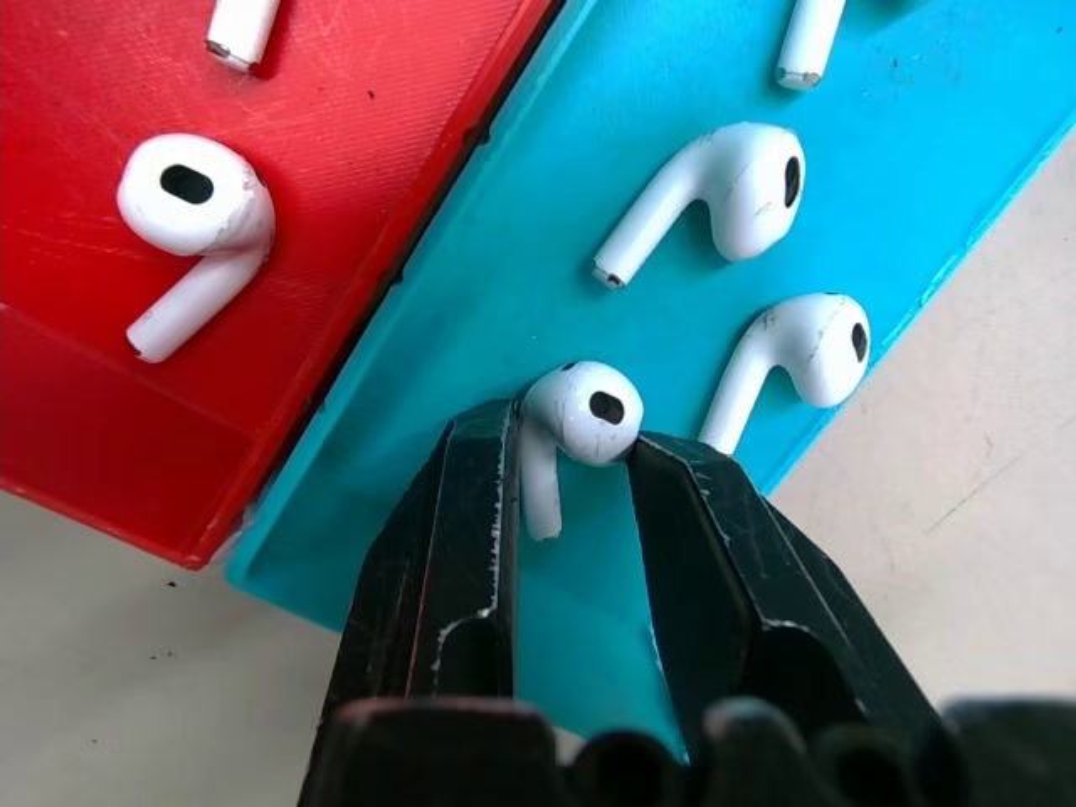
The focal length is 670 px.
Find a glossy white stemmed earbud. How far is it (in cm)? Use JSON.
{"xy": [192, 197], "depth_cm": 7.8}
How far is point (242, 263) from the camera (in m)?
0.085
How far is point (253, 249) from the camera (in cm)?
8.4
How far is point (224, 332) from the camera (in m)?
0.092
